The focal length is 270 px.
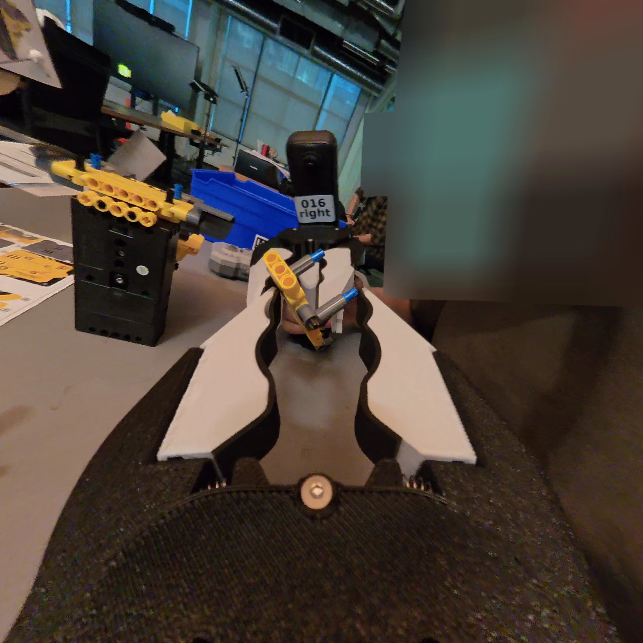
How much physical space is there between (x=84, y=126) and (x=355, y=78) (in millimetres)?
5078

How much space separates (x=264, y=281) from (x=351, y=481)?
0.517ft

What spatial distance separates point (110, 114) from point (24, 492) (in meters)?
2.751

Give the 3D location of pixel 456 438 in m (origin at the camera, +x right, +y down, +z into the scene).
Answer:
(0.033, 0.029, 0.066)

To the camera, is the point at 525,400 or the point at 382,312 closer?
the point at 382,312

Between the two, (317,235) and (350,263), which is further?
(317,235)

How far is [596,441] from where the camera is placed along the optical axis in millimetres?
175

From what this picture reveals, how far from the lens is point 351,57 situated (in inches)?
183.18

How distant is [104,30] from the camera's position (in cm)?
377.0

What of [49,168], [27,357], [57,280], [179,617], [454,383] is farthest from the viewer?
[57,280]

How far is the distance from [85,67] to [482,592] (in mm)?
2365

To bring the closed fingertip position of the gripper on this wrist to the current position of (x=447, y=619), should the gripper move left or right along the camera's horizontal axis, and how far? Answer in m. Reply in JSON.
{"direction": "right", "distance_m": 0.018}

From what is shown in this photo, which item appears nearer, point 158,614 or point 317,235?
point 158,614

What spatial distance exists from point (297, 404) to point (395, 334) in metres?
0.161

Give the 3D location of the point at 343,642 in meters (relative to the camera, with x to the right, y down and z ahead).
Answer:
(0.003, 0.043, 0.036)

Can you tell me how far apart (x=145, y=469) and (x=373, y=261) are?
2312mm

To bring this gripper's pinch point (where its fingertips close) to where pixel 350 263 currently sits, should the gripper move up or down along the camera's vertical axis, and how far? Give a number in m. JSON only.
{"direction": "up", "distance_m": 0.031}

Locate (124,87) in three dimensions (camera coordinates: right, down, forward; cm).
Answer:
(-323.1, -383.4, 441.5)

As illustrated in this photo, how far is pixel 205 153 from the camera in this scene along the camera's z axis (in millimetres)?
4612

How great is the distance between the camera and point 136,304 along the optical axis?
20.6 cm

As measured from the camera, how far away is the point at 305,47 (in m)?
4.597

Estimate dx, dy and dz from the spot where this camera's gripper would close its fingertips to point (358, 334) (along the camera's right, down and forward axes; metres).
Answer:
(0.056, 0.034, 0.253)

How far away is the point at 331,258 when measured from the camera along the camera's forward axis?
22.0 centimetres

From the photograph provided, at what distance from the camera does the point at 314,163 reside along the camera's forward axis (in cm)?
23.7

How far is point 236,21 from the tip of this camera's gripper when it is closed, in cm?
704.5

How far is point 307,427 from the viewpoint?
0.729 feet

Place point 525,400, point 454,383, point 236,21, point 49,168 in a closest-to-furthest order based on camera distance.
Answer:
point 454,383
point 49,168
point 525,400
point 236,21
